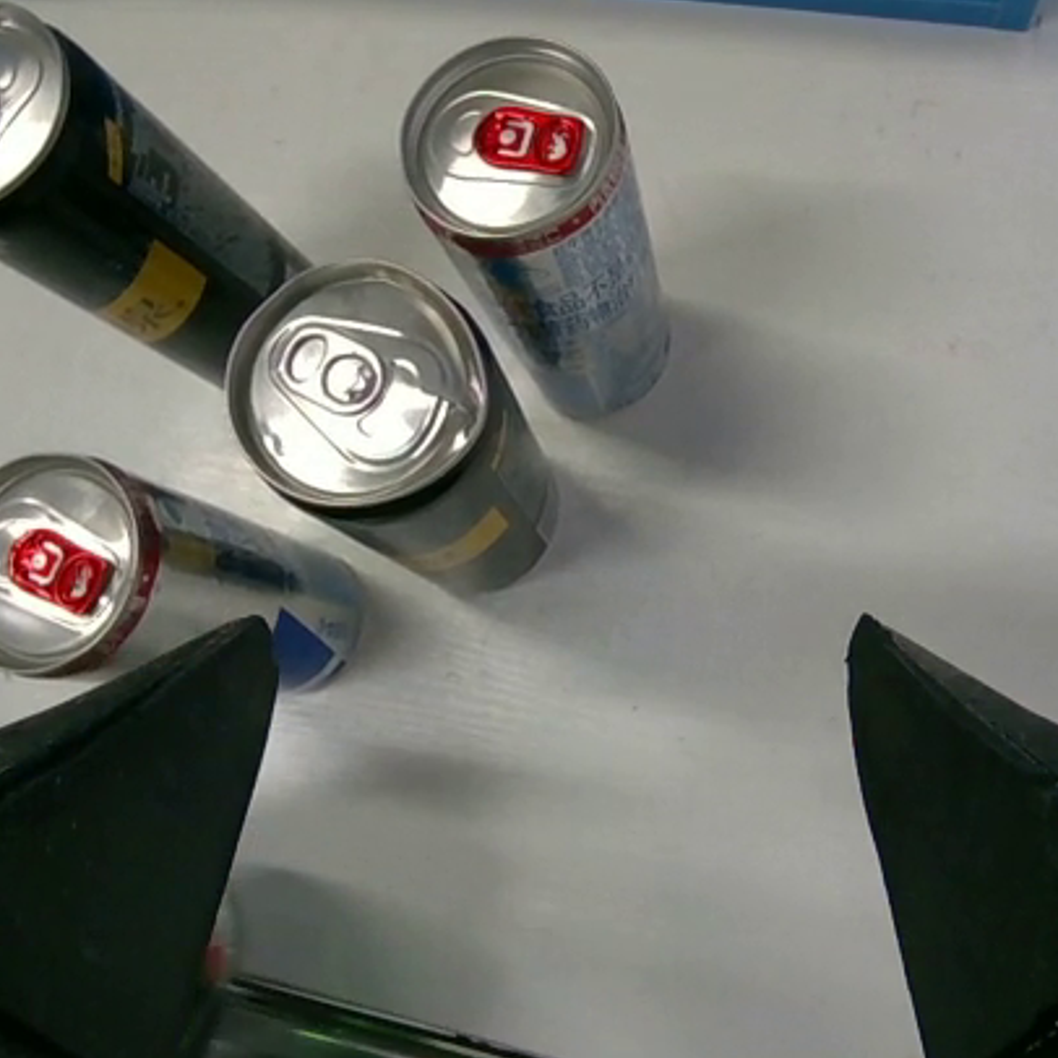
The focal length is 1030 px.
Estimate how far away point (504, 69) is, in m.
0.236
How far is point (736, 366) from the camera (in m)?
0.350
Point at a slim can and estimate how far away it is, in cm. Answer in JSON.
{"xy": [11, 139], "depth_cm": 24.0}
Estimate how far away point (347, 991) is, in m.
0.330
